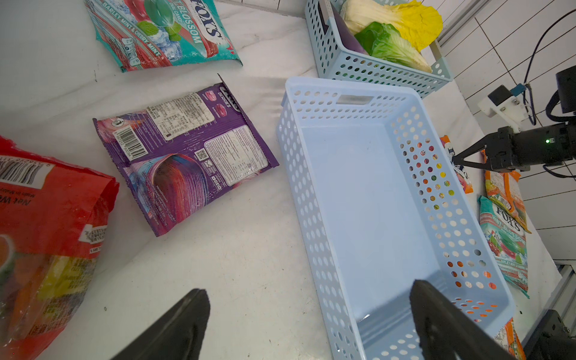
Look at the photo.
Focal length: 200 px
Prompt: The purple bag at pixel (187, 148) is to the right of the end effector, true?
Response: No

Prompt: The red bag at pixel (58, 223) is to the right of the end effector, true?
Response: No

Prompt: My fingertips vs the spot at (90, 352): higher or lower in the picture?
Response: Higher

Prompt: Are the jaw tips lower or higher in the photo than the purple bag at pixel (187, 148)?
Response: Lower

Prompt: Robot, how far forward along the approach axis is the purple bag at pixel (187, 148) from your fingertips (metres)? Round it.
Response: 0.15 metres

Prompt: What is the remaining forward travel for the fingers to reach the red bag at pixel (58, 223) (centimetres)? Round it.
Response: 6 centimetres

